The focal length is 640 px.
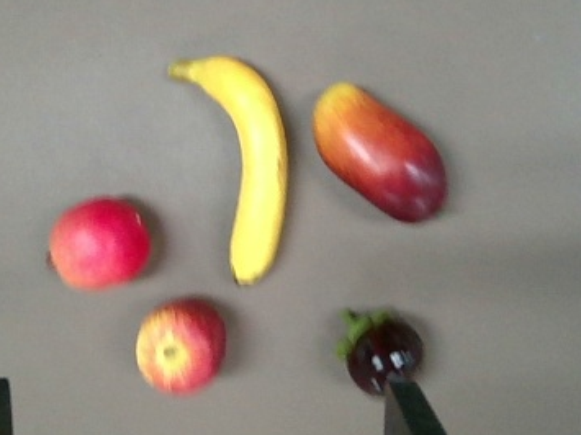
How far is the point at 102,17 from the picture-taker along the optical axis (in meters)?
0.527

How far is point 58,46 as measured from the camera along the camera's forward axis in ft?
1.755

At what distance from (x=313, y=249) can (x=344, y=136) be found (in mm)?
110

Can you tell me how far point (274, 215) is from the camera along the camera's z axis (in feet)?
1.611

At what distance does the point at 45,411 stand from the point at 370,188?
0.364 meters

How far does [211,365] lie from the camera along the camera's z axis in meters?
0.491

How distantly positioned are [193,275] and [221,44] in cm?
19.7

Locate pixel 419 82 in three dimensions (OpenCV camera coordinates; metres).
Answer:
(0.100, -0.106, 0.501)

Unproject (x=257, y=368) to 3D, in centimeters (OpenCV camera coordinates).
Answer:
(-2.9, 12.7, 54.6)

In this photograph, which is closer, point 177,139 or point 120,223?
point 120,223

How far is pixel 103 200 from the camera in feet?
1.657

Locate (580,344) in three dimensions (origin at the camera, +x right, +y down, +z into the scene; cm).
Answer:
(22.0, 9.6, 51.0)

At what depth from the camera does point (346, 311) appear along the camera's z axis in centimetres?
52.4

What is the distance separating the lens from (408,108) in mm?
504

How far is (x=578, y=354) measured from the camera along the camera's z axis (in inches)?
20.10

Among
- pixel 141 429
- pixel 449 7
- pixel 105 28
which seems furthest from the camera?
pixel 141 429

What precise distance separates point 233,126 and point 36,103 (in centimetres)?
18.1

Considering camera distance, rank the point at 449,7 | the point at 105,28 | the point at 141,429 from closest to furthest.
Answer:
the point at 449,7 → the point at 105,28 → the point at 141,429

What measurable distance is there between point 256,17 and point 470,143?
0.650 ft

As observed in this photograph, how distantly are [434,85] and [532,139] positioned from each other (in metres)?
0.084

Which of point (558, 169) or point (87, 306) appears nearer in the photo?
point (558, 169)

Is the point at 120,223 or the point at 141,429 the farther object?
the point at 141,429

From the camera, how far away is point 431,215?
47.6 cm
